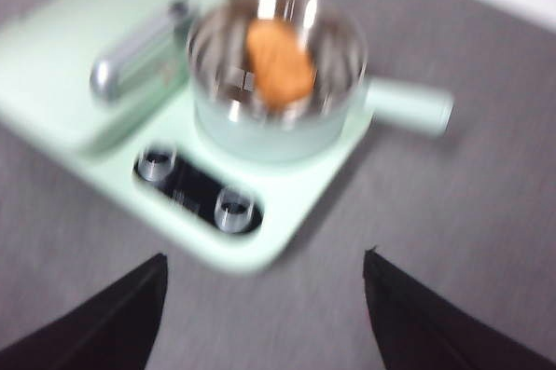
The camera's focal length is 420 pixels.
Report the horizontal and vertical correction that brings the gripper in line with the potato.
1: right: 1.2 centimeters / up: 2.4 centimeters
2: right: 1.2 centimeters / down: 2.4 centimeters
1: right: 1.2 centimeters / up: 2.4 centimeters
